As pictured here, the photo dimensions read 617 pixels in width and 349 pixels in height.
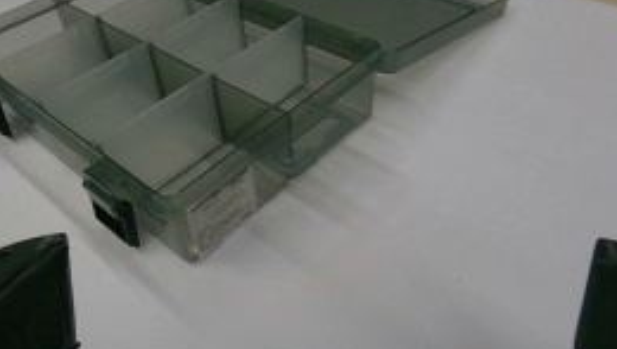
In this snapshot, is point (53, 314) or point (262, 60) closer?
point (53, 314)

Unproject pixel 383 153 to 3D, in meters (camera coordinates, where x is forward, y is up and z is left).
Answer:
(0.254, 0.010, -0.036)

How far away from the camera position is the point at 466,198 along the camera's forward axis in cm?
23.2

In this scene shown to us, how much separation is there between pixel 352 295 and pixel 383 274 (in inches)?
0.63

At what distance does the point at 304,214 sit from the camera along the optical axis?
0.745 feet

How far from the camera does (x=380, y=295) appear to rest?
19.7 centimetres

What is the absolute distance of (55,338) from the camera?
0.251 feet

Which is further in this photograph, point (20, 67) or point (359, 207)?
point (20, 67)

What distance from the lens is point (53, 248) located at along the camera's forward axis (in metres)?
0.08

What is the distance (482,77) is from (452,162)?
75mm

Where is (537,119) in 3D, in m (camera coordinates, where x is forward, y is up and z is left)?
(0.269, 0.027, -0.114)

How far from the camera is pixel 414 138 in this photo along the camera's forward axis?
26.1 centimetres

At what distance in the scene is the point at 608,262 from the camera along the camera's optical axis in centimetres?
8.3

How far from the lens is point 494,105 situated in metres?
0.28

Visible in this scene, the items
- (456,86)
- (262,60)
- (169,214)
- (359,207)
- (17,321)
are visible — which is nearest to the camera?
(17,321)

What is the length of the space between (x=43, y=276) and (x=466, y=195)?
19.3cm

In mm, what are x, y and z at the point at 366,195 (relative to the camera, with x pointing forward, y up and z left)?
(235, -10, -26)

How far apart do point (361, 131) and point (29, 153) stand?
17.6cm

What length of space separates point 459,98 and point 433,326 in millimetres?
141

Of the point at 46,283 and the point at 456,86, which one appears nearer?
the point at 46,283

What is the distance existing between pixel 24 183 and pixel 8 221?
0.082 feet

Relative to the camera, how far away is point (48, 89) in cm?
27.6

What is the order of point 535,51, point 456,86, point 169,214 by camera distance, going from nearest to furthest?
1. point 169,214
2. point 456,86
3. point 535,51
